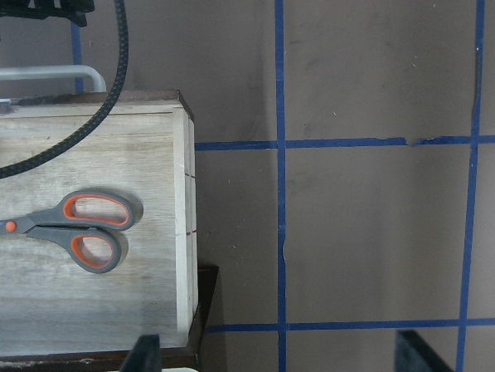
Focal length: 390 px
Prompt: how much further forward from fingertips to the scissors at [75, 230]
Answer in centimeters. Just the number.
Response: 20.4

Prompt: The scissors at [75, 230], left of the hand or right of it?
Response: left

